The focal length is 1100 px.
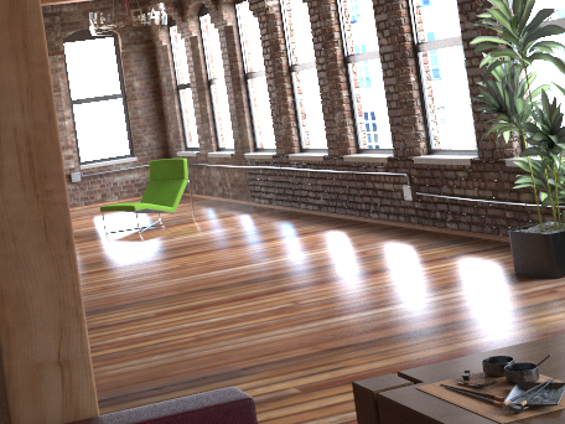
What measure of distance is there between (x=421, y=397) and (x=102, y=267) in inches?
300

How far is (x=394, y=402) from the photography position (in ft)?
11.5

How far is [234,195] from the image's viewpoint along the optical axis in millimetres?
15250

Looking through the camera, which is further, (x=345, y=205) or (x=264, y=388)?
(x=345, y=205)

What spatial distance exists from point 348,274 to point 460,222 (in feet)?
5.52

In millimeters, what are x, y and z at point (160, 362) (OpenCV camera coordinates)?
(-737, 902, 6669)

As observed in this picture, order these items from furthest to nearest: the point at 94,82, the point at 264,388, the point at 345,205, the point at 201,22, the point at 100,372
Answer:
the point at 94,82, the point at 201,22, the point at 345,205, the point at 100,372, the point at 264,388

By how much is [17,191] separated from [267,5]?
992 centimetres

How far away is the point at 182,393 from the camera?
593 centimetres

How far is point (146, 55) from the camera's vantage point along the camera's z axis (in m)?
17.6

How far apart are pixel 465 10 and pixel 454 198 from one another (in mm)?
1702

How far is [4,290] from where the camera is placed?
136 inches

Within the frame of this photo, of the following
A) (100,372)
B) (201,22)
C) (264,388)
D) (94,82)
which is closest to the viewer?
(264,388)

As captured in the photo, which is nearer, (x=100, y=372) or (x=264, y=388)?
(x=264, y=388)

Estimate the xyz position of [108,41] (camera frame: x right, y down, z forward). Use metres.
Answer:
(-2.81, -2.76, 17.50)

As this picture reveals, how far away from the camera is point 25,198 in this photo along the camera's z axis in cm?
345

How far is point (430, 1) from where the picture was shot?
33.3 ft

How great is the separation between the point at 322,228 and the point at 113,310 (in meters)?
3.57

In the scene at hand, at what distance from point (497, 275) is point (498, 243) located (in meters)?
1.36

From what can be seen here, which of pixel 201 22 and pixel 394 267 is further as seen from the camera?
pixel 201 22

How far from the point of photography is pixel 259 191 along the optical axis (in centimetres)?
1437

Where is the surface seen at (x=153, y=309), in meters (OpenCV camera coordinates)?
(-0.98, 0.73, 8.35)

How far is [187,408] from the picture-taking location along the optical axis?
3.50m
